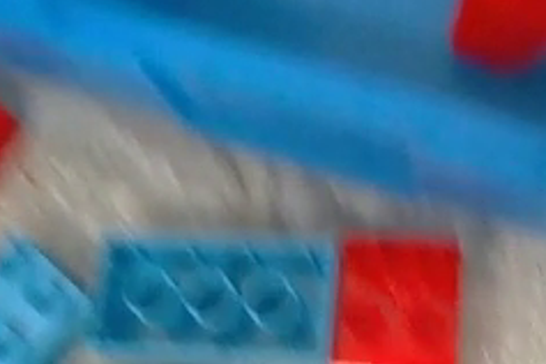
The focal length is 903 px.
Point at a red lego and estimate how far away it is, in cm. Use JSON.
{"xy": [397, 328], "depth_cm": 22.7}
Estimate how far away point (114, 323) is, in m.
0.24
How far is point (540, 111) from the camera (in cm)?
25.8
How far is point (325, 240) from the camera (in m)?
0.23
